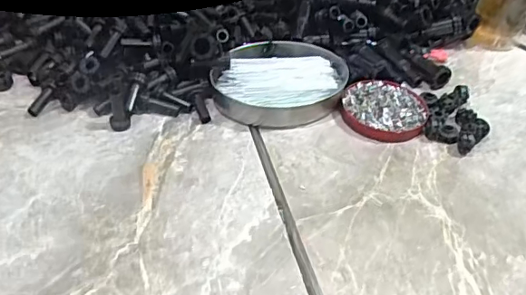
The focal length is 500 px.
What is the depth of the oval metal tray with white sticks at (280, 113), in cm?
50.9
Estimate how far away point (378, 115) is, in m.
0.48
